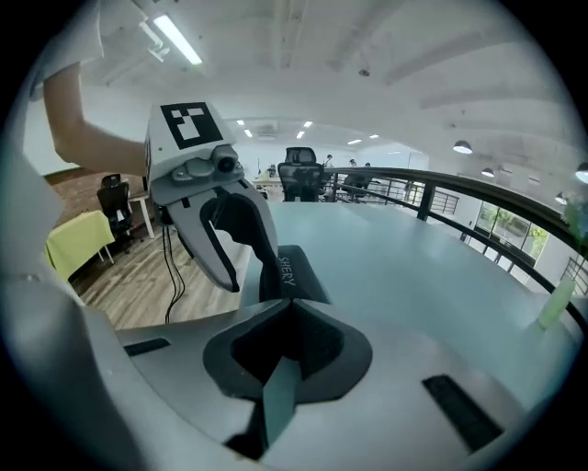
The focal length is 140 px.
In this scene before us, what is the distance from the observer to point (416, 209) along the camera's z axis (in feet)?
2.268

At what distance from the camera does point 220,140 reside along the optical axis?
0.373 ft

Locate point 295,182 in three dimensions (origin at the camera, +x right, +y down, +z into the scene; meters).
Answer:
(0.012, -0.543, 1.468)

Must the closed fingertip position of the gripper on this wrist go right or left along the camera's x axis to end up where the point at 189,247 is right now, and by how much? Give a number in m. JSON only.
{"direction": "left", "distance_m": 0.079}

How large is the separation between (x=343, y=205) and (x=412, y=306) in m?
0.655

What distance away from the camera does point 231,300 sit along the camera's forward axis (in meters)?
0.985

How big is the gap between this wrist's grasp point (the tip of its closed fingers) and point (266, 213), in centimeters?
9.7

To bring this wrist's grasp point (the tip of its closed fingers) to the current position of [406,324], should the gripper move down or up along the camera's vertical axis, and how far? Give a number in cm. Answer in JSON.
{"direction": "down", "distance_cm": 6.9}

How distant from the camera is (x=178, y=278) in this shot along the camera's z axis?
1.103m

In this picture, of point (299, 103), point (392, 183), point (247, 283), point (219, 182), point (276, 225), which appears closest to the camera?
point (219, 182)

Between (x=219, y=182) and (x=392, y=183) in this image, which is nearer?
(x=219, y=182)

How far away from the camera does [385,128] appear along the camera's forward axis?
8.929 feet

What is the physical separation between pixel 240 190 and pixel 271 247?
0.074 m

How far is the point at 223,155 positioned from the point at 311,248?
0.253 metres

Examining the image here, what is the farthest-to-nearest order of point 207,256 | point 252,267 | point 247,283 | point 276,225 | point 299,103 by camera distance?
point 299,103 → point 276,225 → point 252,267 → point 247,283 → point 207,256

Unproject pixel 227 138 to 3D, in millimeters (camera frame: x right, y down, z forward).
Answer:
(-70, -98, 120)

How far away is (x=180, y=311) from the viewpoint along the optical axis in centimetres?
80.3

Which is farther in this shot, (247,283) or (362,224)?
(362,224)

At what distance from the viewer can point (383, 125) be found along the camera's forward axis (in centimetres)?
267.8

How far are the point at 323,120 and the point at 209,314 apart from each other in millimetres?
3948

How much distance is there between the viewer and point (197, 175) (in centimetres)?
10.8

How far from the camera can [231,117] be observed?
2360mm

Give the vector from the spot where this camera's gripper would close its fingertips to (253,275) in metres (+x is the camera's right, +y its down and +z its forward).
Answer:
(-0.064, 0.021, 0.120)

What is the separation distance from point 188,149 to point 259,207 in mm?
93

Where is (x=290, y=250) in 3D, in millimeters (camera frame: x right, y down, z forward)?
(-5, 28, 208)

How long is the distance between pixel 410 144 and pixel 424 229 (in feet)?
14.821

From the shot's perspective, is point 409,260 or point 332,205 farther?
point 332,205
